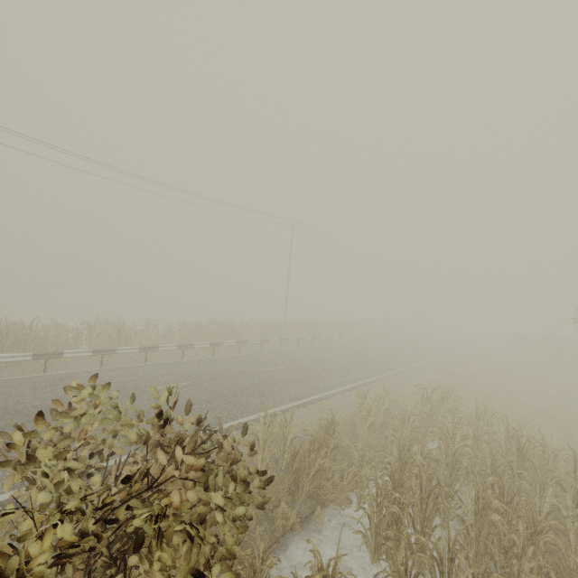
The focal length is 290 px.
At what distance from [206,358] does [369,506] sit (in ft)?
41.2

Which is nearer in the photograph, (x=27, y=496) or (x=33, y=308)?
(x=27, y=496)

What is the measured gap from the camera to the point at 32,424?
780cm

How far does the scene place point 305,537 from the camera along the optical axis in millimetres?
5996

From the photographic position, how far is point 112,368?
513 inches

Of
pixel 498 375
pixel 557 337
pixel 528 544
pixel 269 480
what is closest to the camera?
pixel 269 480

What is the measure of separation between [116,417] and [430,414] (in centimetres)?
1043

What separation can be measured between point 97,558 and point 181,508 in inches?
38.2

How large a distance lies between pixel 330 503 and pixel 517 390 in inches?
687

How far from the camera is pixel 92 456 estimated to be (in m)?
3.57

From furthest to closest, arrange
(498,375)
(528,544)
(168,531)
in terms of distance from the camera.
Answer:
(498,375) > (528,544) > (168,531)

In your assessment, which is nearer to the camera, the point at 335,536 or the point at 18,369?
the point at 335,536

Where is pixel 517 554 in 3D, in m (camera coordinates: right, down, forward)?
(3.90, 4.55, 4.94)

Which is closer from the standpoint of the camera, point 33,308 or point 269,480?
point 269,480

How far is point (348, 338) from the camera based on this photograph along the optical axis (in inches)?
1248
